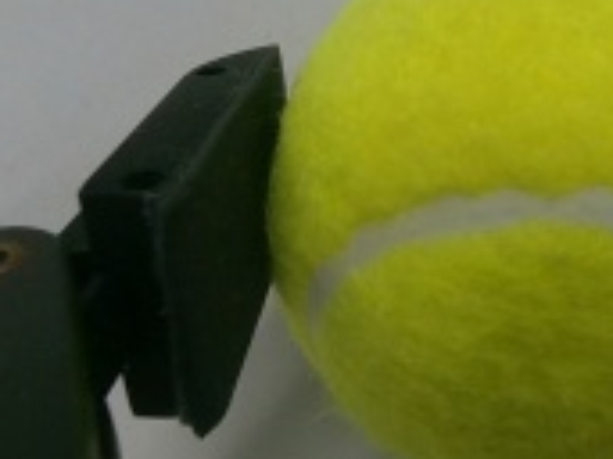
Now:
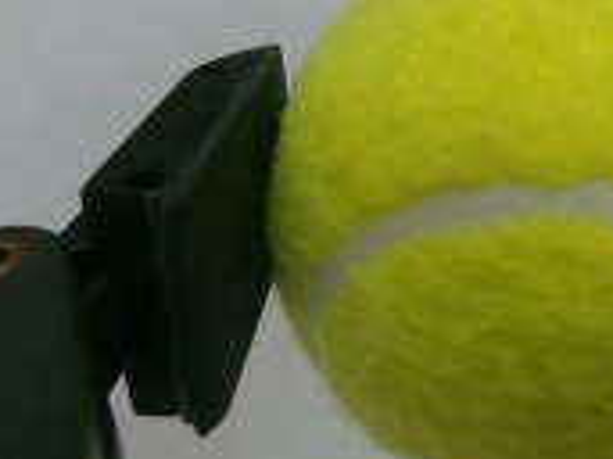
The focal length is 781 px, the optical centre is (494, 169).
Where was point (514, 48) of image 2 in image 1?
moved
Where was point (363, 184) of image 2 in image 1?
moved
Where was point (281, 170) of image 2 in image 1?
on the gripper
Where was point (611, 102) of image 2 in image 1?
moved
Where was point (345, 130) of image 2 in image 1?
moved
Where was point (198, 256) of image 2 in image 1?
on the gripper
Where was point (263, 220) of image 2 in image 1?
on the gripper
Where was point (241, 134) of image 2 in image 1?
on the gripper
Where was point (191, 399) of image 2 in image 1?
on the gripper
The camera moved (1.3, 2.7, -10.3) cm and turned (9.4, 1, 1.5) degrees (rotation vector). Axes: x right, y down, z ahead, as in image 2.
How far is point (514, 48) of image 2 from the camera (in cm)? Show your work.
In image 1: it moved, so can't triangulate
Depth ≈ 7.8 cm
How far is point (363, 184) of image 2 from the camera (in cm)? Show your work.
In image 1: it moved, so can't triangulate
Depth ≈ 8.0 cm
